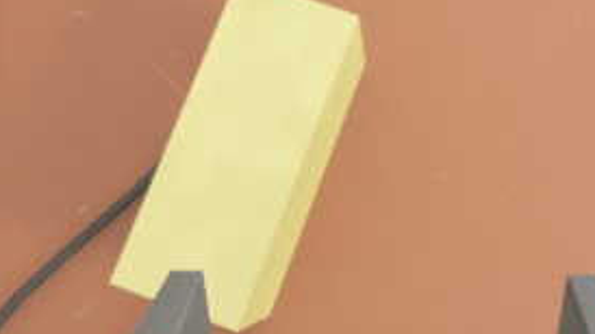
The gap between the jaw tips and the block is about 0.13 metres.
